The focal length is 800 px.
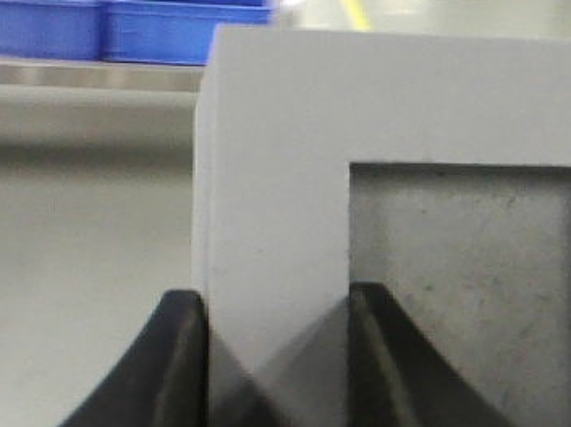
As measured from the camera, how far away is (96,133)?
2.492 m

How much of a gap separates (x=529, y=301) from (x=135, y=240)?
6.252 ft

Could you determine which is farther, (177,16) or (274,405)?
(177,16)

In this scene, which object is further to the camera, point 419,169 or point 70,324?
point 70,324

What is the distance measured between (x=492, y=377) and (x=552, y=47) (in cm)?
5.4

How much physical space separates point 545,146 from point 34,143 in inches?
95.68

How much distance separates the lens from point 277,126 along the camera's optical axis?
4.57 inches

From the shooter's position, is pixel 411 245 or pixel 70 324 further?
pixel 70 324

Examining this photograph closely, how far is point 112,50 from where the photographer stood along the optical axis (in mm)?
1998

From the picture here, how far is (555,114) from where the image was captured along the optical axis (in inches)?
4.78

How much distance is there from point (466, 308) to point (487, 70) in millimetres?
38

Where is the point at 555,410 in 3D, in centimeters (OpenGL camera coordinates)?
(4.4, -3.2, -13.6)

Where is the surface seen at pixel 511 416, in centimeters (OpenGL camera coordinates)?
(3.7, -3.3, -13.5)

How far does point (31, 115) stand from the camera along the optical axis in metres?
2.579

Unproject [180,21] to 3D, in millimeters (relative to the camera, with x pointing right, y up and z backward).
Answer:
(-263, 479, -1959)

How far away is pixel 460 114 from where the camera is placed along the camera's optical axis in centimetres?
12.0

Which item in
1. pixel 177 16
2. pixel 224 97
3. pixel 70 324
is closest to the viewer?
pixel 224 97

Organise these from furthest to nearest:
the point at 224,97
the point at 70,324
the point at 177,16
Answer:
the point at 177,16, the point at 70,324, the point at 224,97

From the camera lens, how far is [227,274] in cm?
11.4

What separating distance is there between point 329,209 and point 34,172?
2.260 meters

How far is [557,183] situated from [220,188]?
2.17 inches

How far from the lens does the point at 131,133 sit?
2.510 m

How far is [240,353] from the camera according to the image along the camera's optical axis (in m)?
0.114
